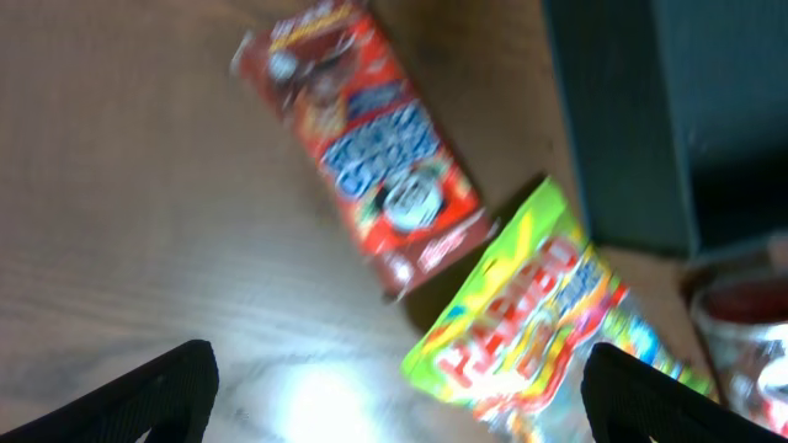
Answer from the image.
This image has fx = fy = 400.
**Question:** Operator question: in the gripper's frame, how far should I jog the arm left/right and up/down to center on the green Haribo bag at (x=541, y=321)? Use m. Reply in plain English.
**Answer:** Shift 0.084 m right and 0.083 m down.

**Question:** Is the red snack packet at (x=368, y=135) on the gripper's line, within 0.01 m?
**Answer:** no

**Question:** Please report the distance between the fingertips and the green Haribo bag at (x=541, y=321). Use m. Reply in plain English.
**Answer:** 0.164 m, roughly.

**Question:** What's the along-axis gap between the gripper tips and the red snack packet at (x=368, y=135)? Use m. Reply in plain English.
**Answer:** Something like 0.120 m.

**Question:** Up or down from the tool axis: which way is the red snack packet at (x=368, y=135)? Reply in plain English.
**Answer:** Go up.

